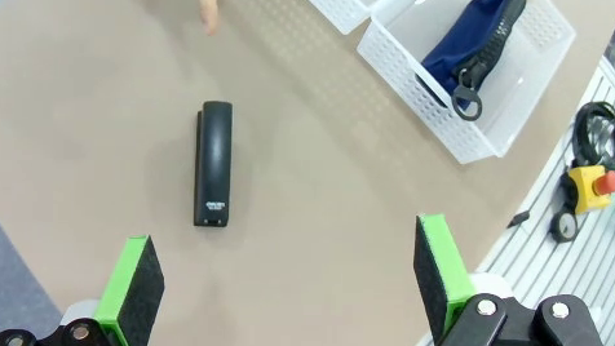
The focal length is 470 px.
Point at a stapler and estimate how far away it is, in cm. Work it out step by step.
Location: (215, 163)
Opposite edges: (211, 227), (215, 101)
Size in pixels = √((215 − 211)² + (227 − 101)²) = 126 px
Actual size ≈ 11.6 cm
Distance from the camera = focal length × actual size / size in pixels = 470 × 11.6 / 126 = 43.3 cm
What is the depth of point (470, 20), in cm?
58.5
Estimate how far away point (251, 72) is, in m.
0.521
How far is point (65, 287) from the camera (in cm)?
39.9
